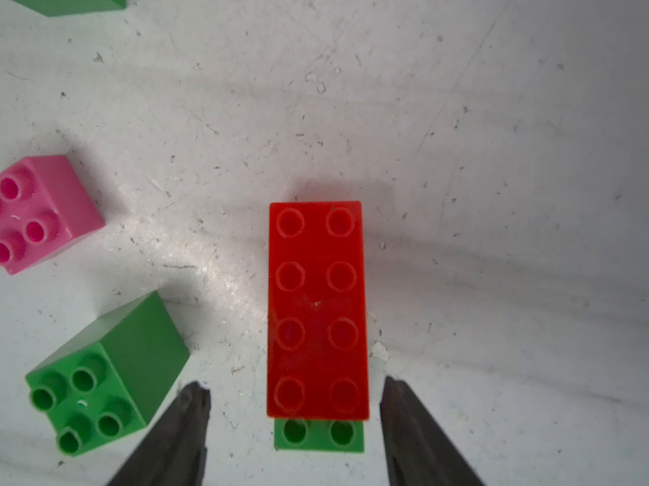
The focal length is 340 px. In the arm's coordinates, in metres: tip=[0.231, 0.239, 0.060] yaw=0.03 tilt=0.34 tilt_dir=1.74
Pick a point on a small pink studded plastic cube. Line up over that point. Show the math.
Small pink studded plastic cube: at (33, 211)
Going straight down, the gripper lands at: (298, 388)
Offset right in the picture ≈ -0.097 m
Offset up in the picture ≈ 0.046 m
Picture right, in the arm's axes = (cos(yaw), sin(yaw)) = (cos(0.03), sin(0.03)) = (1.000, 0.030)
Picture up, in the arm's axes = (-sin(yaw), cos(yaw)) = (-0.030, 1.000)
Move = offset right × picture right + offset up × picture up = -0.097 × (1.000, 0.030) + 0.046 × (-0.030, 1.000) = (-0.098, 0.043) m
Target = tip + move = (0.231, 0.239) + (-0.098, 0.043) = (0.133, 0.282) m
Distance to move = √((-0.098)² + 0.043²) = 0.107 m
Lined up before moving (within 0.02 m)? 0.107 ≥ 0.02, so no
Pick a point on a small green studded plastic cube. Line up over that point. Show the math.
Small green studded plastic cube: at (100, 386)
Going straight down, the gripper lands at: (298, 388)
Offset right in the picture ≈ -0.064 m
Offset up in the picture ≈ -0.005 m
Picture right, in the arm's axes = (cos(yaw), sin(yaw)) = (cos(0.03), sin(0.03)) = (1.000, 0.030)
Picture up, in the arm's axes = (-sin(yaw), cos(yaw)) = (-0.030, 1.000)
Move = offset right × picture right + offset up × picture up = -0.064 × (1.000, 0.030) + (-0.005) × (-0.030, 1.000) = (-0.064, -0.007) m
Target = tip + move = (0.231, 0.239) + (-0.064, -0.007) = (0.167, 0.232) m
Distance to move = √((-0.064)² + (-0.007)²) = 0.064 m
Lined up before moving (within 0.02 m)? 0.064 ≥ 0.02, so no
